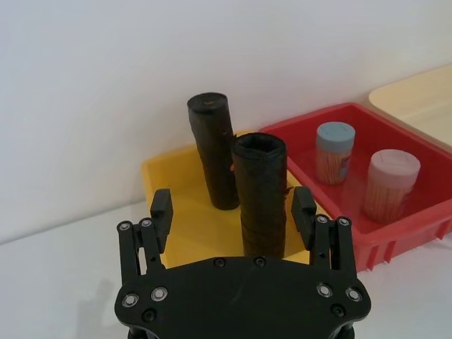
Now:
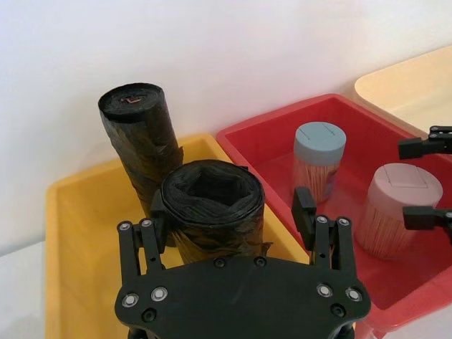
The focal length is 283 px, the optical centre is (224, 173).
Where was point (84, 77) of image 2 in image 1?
[175, 88]
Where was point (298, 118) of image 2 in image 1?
[321, 121]
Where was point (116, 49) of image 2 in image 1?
[195, 71]
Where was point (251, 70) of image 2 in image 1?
[285, 84]
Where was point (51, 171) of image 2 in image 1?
[144, 152]
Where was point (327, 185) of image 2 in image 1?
[341, 170]
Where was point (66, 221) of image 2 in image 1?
[154, 185]
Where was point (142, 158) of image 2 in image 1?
[213, 139]
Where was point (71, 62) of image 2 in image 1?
[168, 79]
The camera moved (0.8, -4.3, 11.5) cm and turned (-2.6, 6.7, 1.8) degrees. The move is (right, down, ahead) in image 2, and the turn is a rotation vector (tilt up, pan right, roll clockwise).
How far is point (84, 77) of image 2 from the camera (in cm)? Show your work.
Same point in image 1: (175, 88)
Lens distortion: small
Without the rotation = (175, 88) rotated by (2.6, -6.7, -1.8) degrees = (136, 73)
Shift in x = 136 - 84 = 52 px
Pixels from centre = 136 - 224 = -88 px
Depth = (focal length * move right - pixels from centre * move ahead) / shift = (283 * 0.8 - (-88) * 11.5) / 52 = (226.4 - (-1012)) / 52 = 1238.4 / 52 = 23.8 cm
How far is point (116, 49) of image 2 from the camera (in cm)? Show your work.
Same point in image 1: (195, 71)
Lens distortion: small
Without the rotation = (195, 71) rotated by (2.6, -6.7, -1.8) degrees = (157, 56)
Shift in x = 157 - 116 = 41 px
Pixels from centre = 157 - 224 = -67 px
Depth = (focal length * move right - pixels from centre * move ahead) / shift = (283 * 0.8 - (-67) * 11.5) / 41 = (226.4 - (-770.5)) / 41 = 996.9 / 41 = 24.3 cm
